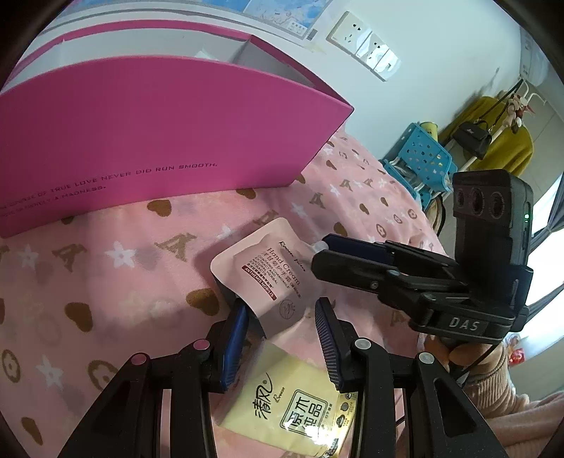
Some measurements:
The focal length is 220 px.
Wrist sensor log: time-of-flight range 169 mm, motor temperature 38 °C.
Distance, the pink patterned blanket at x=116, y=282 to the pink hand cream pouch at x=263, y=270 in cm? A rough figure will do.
9 cm

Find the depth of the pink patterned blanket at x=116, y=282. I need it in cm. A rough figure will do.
9 cm

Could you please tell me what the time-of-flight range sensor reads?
The time-of-flight range sensor reads 169 mm.

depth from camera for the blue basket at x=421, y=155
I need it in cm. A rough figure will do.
63 cm

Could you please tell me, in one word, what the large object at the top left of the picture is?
Box

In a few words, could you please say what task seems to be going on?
Picking up a pink packet

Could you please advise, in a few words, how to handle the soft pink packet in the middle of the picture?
Grip it gently, without squeezing hard

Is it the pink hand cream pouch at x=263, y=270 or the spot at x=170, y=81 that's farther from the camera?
the pink hand cream pouch at x=263, y=270

